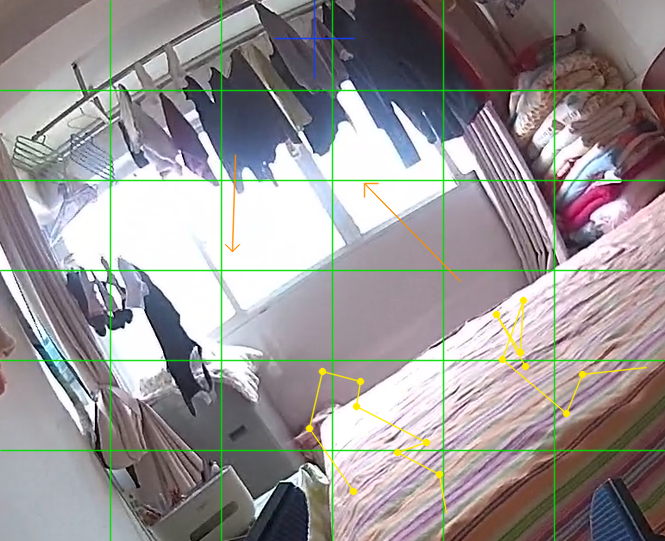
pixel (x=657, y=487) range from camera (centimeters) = 38.9
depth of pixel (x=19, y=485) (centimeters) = 120.6
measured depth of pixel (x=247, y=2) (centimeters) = 238.9
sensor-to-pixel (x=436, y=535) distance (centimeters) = 41.8
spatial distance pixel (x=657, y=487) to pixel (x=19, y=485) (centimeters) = 149.1
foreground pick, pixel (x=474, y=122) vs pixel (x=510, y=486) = pixel (x=510, y=486)
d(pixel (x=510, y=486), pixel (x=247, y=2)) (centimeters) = 257.1
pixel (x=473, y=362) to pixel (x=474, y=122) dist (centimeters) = 221.1
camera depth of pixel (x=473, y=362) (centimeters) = 104.8
